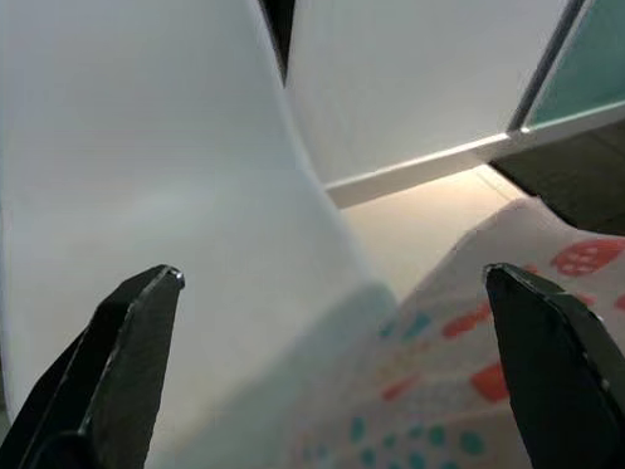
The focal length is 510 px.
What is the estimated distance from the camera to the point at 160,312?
3.93 inches

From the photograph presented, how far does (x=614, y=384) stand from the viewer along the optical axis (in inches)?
2.90

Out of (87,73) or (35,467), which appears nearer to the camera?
(35,467)

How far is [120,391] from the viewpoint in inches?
3.05

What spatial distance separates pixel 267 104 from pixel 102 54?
206mm

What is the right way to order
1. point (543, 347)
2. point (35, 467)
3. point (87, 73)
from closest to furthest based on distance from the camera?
point (35, 467), point (543, 347), point (87, 73)

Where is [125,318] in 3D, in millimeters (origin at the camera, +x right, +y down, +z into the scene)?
(-30, 14, 82)

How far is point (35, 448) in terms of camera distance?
0.064m

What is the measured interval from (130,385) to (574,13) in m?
1.543

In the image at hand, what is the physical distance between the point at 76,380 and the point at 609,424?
75 millimetres

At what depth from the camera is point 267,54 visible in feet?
2.108

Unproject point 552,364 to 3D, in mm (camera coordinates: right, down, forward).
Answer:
(40, 21, 86)

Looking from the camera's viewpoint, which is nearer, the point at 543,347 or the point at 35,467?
the point at 35,467

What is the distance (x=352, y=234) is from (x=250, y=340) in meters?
0.193

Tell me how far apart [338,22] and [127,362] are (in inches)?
39.38

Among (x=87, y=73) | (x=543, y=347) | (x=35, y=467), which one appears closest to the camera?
(x=35, y=467)

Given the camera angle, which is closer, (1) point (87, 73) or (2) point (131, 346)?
(2) point (131, 346)

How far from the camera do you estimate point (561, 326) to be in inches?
3.30

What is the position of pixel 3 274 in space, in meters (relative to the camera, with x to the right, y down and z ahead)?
(-0.326, 0.042, 0.529)

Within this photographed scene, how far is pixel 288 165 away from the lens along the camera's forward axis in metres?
0.698

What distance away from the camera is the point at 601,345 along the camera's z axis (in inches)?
3.13

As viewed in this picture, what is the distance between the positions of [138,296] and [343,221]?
58.8cm

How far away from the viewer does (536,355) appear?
9.2 cm
